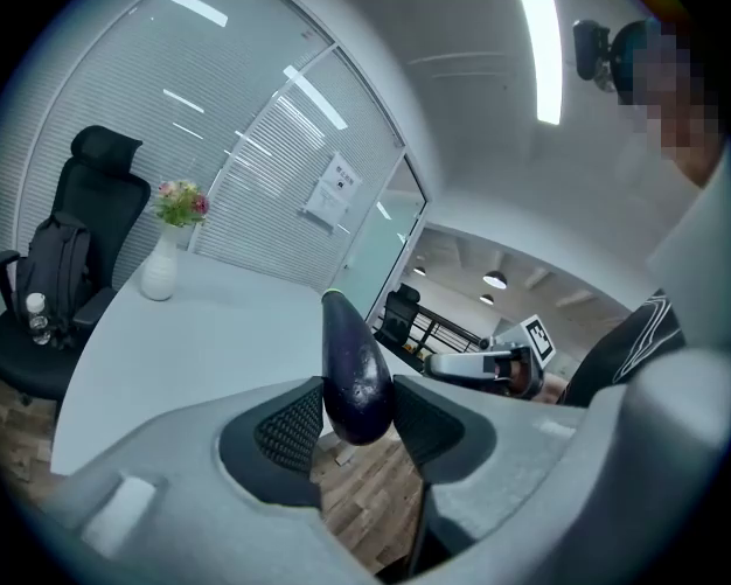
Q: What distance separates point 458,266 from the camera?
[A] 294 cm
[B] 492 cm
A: B
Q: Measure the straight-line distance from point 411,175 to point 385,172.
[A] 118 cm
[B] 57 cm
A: B
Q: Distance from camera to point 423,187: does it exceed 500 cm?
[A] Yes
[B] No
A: B
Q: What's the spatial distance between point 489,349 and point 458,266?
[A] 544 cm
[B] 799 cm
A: A
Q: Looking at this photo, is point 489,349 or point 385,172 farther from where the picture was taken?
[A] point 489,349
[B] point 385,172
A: B
